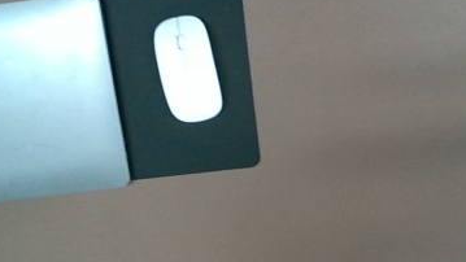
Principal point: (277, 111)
Express the location of the white mouse relative to the camera as a 3D vector in cm, with the axes being x forward, y left, z up.
=> (53.5, 9.5, 3.7)
